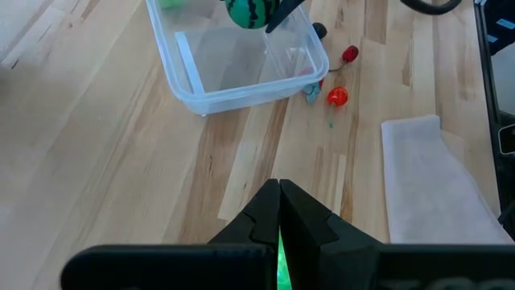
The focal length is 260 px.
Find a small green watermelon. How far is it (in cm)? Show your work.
Location: (251, 12)
Endpoints: (229, 14), (272, 14)
Span in the image = 272 − 229 = 43 px
Real span ≈ 4.1 cm
Distance from the camera = focal length × real span ÷ span in the image = 260 × 4.1 ÷ 43 = 24.8 cm
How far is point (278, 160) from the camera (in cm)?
29.8
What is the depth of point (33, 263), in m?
0.216
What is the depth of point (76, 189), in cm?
24.2
